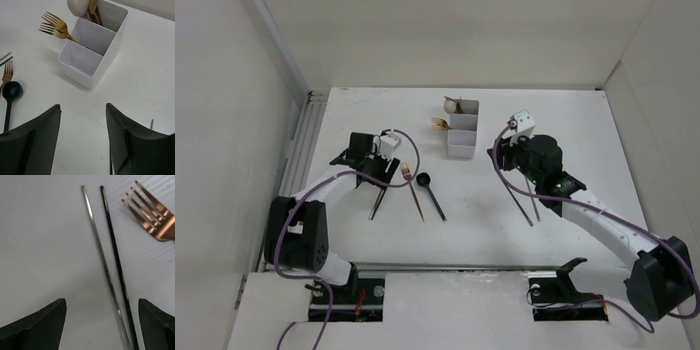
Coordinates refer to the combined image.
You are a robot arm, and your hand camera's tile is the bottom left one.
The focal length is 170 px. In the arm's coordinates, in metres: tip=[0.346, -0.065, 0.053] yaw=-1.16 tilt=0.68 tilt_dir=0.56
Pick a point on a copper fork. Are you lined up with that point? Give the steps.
Copper fork: pixel (161, 221)
Going straight down, the gripper lands at: (106, 290)
Gap right in the picture ≈ 0.053 m
Gap up in the picture ≈ 0.070 m
Picture right, in the arm's axes = (cos(yaw), sin(yaw)) = (cos(-1.16), sin(-1.16)) = (0.399, -0.917)
Picture up, in the arm's axes = (-sin(yaw), cos(yaw)) = (0.917, 0.399)
Move = gap right × picture right + gap up × picture up = 0.053 × (0.399, -0.917) + 0.070 × (0.917, 0.399) = (0.085, -0.021) m
Goal = tip + move = (0.346, -0.065) + (0.085, -0.021) = (0.431, -0.086) m
Distance to move = √(0.085² + (-0.021)²) = 0.088 m
Lined up (within 0.02 m)? 0.088 ≥ 0.02, so no
